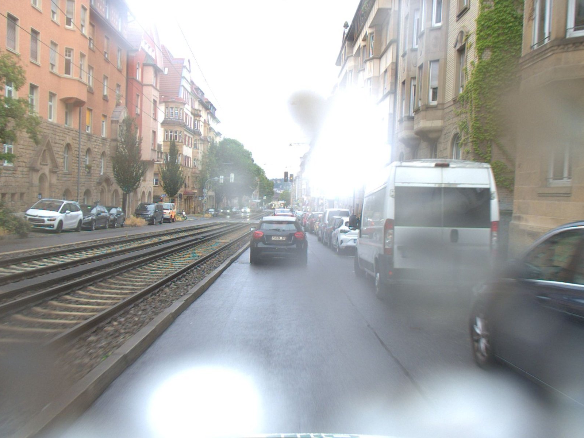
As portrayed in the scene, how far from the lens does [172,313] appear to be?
27.0 ft

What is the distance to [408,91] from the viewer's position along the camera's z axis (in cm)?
3009

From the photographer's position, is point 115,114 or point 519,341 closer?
point 519,341

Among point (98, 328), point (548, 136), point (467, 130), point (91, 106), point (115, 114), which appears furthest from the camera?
point (115, 114)

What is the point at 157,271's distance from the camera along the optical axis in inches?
633

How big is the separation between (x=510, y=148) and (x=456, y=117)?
9.84 feet

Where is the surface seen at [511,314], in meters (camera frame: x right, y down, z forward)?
(2.05, 0.85, 5.53)

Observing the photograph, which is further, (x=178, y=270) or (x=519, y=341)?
(x=178, y=270)

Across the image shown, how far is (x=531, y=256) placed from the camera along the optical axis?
18.1 feet

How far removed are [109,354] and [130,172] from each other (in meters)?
43.7

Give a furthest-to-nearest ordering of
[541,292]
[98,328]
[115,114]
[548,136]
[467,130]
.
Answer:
1. [115,114]
2. [467,130]
3. [548,136]
4. [98,328]
5. [541,292]

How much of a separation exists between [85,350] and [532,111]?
46.8ft

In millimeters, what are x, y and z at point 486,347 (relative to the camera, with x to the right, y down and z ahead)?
(2012, 1265, 6143)

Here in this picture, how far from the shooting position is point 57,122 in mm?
41403

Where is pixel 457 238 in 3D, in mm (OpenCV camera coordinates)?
(2895, 322, 10376)

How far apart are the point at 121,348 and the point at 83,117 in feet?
144

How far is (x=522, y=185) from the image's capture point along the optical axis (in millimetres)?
17039

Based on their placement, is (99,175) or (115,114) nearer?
(99,175)

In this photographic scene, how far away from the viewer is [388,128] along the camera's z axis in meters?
39.9

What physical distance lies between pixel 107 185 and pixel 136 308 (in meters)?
46.6

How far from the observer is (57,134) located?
41.3m

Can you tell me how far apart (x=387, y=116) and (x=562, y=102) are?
86.9 ft

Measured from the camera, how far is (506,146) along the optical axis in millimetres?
21382
